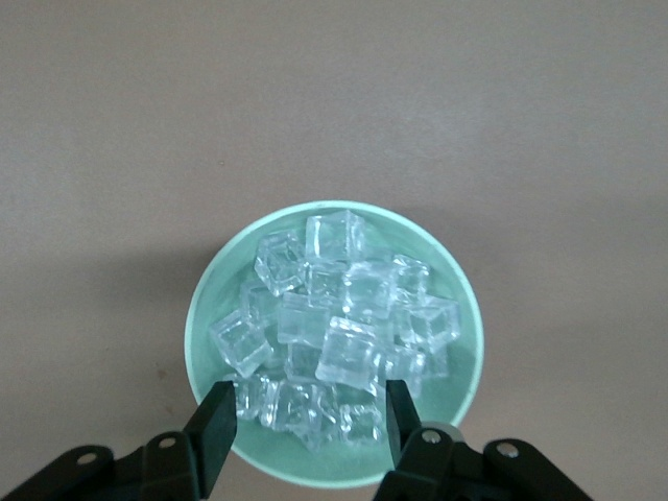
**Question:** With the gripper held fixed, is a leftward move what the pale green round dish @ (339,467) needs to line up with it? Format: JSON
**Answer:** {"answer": true}

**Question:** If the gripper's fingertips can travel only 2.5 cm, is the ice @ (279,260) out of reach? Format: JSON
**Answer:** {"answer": true}

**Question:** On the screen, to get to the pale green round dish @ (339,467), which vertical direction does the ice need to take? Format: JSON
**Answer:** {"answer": "down"}

